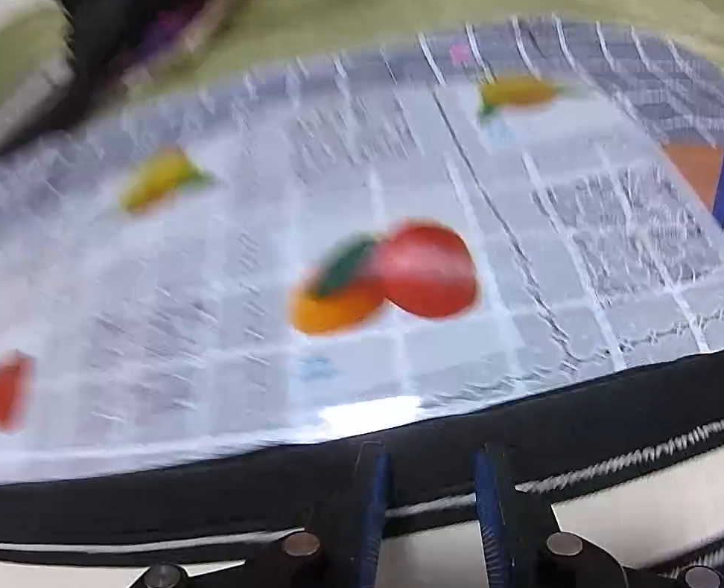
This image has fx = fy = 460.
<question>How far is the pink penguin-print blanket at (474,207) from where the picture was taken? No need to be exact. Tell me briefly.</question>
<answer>I can't find the pink penguin-print blanket in this picture.</answer>
